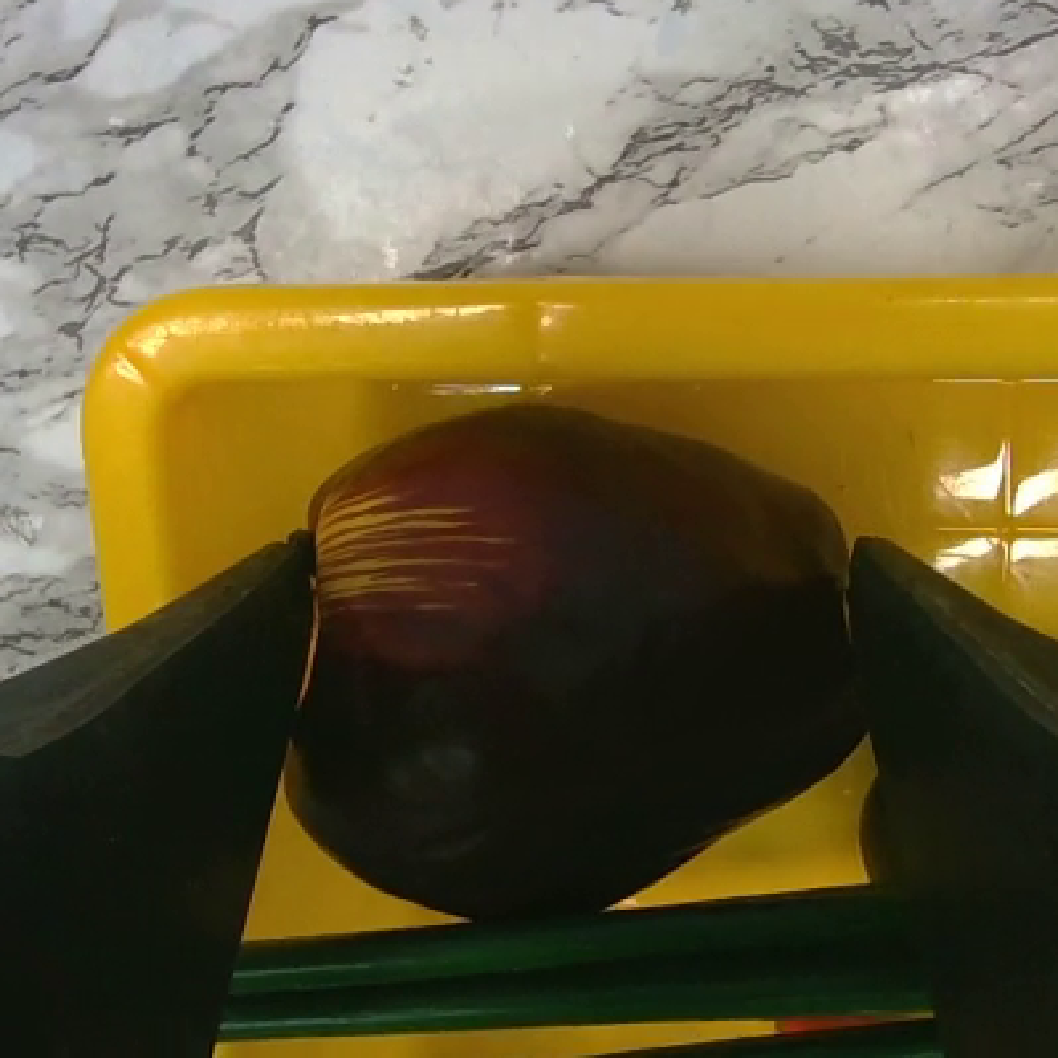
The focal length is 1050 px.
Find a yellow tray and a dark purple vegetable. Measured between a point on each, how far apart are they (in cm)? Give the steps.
Yellow tray: pixel (1014, 428), depth: about 17.8 cm
Dark purple vegetable: pixel (582, 653), depth: about 12.0 cm
Difference in the image plane: about 7.6 cm
Depth difference = 17.8 - 12.0 = 5.8 cm
Straight-line distance = sqrt(difference in the image plane^2 + depth difference^2) = sqrt(7.6^2 + 5.8^2) = 9.6 cm
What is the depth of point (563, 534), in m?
0.123
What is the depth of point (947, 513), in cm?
18.2
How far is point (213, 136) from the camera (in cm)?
18.9
